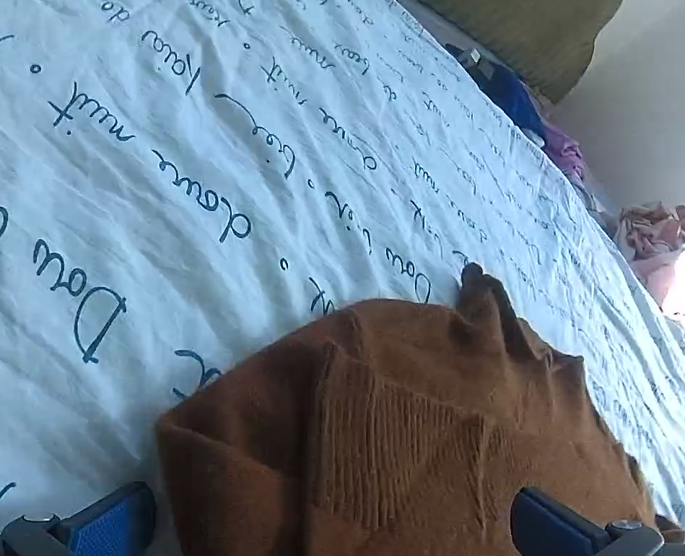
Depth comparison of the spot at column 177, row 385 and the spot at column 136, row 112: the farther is the spot at column 136, row 112.
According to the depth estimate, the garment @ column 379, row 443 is 7.7 in from the camera.
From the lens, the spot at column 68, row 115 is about 6.8 in away.
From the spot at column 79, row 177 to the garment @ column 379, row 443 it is 5.7 in.
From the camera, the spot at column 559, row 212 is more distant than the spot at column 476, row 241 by 8.8 in.
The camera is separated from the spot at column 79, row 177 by 6.5 in.
